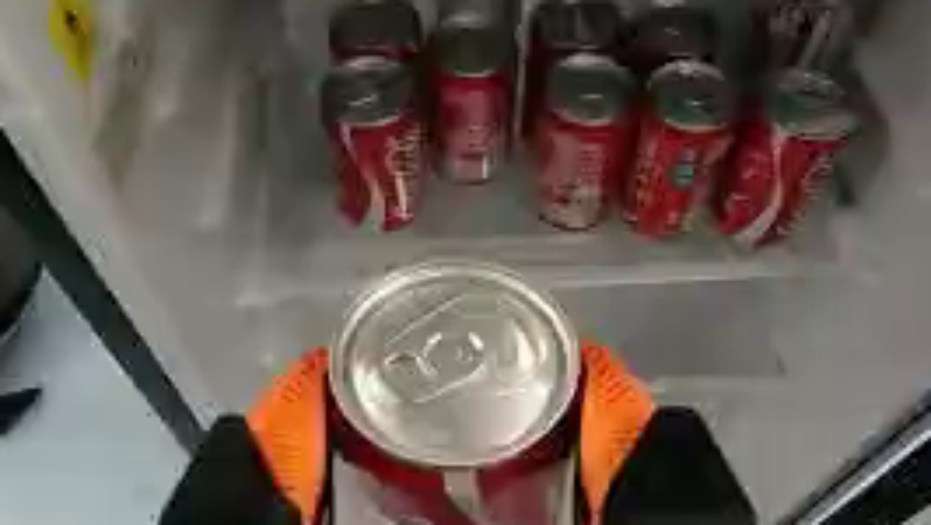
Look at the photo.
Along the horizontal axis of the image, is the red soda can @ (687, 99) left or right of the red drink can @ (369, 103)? Right
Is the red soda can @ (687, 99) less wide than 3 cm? No
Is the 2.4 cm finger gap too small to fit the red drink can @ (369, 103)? Yes
